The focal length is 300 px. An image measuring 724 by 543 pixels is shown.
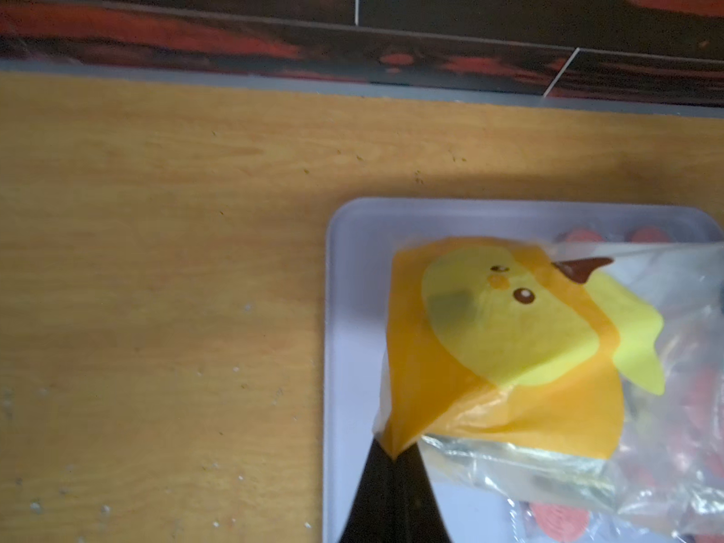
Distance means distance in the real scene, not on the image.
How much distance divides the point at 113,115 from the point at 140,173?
64 millimetres

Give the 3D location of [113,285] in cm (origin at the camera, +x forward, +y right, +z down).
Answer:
(23.8, -17.9, 1.0)

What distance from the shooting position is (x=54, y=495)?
0.198m

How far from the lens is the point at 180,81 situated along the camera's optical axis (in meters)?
0.305

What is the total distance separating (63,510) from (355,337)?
0.643 ft

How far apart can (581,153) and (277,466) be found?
38.9 centimetres

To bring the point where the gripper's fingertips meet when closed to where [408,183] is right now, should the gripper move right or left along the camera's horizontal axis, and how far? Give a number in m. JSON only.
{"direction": "right", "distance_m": 0.036}

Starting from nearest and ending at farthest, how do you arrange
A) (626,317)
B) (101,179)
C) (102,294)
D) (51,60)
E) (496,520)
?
(626,317)
(496,520)
(102,294)
(101,179)
(51,60)

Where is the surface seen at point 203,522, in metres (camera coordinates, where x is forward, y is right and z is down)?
(0.196, -0.097, 0.145)

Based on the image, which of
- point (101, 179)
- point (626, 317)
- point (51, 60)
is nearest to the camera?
point (626, 317)

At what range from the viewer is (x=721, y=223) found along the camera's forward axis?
29.0 centimetres

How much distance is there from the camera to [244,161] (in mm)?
278

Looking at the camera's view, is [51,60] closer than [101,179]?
No

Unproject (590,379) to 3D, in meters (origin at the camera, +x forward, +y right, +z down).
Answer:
(0.101, 0.082, 0.036)

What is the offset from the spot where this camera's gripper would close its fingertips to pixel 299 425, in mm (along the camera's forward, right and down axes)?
(118, -50, 47)

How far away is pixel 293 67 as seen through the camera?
31.8 centimetres

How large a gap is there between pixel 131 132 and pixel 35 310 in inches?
5.87

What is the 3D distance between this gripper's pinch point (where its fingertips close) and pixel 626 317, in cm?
10.5

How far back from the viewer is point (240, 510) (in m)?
0.198

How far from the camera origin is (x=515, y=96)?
338 mm

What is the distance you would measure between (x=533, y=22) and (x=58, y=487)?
485 millimetres

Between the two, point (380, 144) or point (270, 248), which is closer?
point (270, 248)

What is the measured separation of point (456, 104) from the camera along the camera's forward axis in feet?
1.043

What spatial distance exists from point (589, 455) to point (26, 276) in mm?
348

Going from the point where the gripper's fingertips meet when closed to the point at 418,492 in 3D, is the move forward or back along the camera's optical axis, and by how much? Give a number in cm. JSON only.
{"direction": "back", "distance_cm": 2.7}

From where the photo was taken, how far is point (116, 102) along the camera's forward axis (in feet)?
0.953

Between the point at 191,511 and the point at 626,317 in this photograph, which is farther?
the point at 191,511
